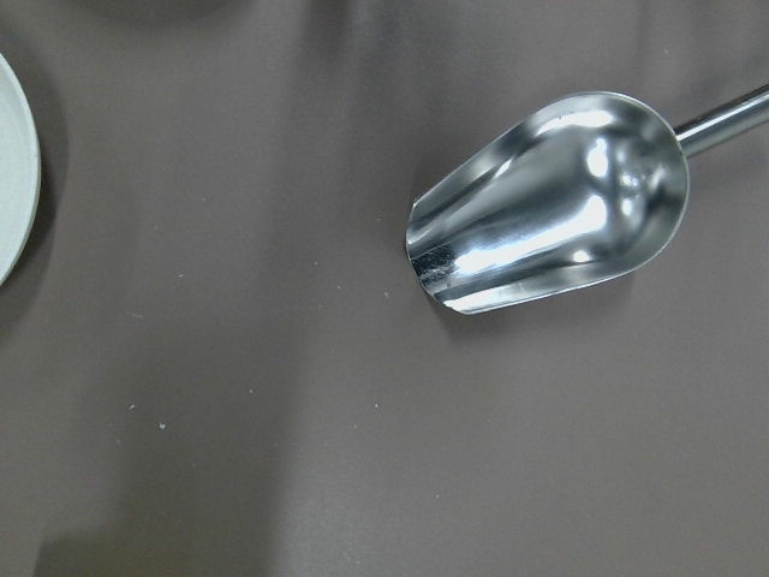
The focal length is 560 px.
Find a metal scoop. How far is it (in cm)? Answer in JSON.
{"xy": [552, 203], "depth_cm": 29.4}
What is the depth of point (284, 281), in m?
0.309
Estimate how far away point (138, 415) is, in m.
0.301
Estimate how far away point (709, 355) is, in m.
0.323
